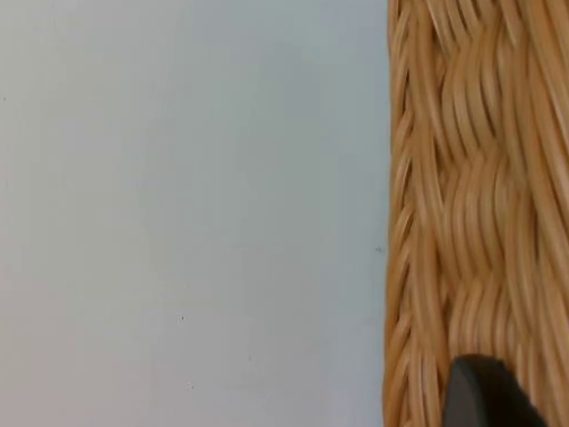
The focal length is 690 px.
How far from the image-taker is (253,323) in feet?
1.097

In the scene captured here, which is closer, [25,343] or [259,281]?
[25,343]

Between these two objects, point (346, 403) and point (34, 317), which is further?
point (346, 403)

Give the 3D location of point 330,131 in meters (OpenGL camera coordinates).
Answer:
(0.026, 0.046, -0.389)

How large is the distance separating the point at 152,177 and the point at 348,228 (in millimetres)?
116

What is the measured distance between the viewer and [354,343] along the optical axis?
1.194 feet

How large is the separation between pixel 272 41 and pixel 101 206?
14.0 centimetres

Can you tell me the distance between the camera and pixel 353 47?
0.415m

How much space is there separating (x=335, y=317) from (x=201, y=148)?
111 millimetres

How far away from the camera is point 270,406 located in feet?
1.080

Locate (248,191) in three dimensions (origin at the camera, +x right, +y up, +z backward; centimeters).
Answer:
(-1.8, 1.1, -35.0)

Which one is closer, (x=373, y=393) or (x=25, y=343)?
(x=25, y=343)

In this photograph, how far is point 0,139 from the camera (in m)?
0.290

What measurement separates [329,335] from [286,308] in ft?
0.095

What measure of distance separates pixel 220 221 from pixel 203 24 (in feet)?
0.345

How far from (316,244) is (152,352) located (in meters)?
0.107

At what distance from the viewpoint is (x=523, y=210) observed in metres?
0.126

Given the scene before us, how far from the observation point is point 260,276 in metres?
0.342

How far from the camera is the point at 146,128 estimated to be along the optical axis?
32.7cm

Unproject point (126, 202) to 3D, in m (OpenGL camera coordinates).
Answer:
(-0.072, 0.005, -0.313)

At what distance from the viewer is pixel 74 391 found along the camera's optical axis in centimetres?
28.2
